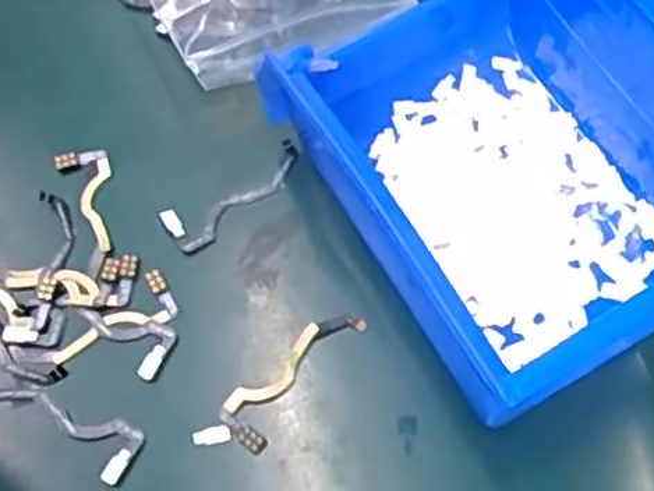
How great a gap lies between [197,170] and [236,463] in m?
0.10

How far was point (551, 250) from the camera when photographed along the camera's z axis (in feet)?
0.93

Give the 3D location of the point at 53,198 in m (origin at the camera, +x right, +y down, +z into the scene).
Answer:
(-0.095, -0.016, 0.308)

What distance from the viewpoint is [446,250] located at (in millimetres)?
284

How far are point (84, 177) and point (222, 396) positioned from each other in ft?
0.32

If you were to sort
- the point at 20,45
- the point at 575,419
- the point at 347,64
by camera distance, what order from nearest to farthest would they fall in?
the point at 575,419 < the point at 347,64 < the point at 20,45

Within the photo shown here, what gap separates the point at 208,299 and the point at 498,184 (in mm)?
105

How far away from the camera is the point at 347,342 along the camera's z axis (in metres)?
0.28

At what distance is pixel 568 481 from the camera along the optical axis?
258mm

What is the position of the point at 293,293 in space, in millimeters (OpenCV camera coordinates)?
(-11, 16, 286)

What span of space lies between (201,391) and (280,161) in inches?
3.41

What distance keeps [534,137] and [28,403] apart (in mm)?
189

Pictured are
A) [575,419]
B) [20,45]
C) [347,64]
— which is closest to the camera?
[575,419]

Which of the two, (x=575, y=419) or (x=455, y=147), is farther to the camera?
(x=455, y=147)

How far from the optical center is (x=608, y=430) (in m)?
0.26

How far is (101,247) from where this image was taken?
0.30m

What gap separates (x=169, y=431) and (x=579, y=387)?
12.8cm

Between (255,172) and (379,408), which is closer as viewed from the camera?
(379,408)

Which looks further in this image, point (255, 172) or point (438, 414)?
point (255, 172)

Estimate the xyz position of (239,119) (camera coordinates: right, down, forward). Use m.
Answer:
(-0.032, -0.047, 0.325)

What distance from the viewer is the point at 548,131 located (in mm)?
303

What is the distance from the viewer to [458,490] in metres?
0.26

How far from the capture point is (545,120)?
0.30m
